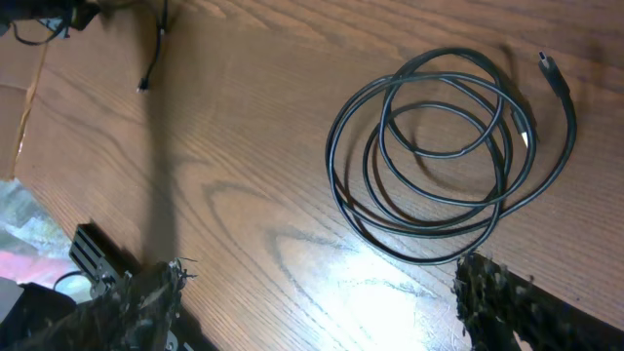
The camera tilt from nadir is 29 degrees.
